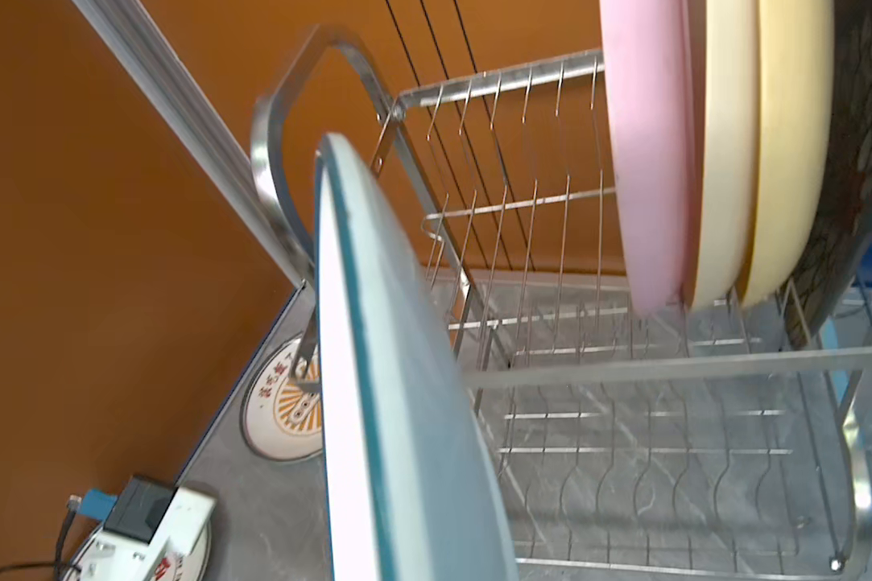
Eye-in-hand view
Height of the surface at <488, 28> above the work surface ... 29.8 cm
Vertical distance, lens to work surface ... 52.0 cm
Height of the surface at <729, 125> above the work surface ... 40.4 cm
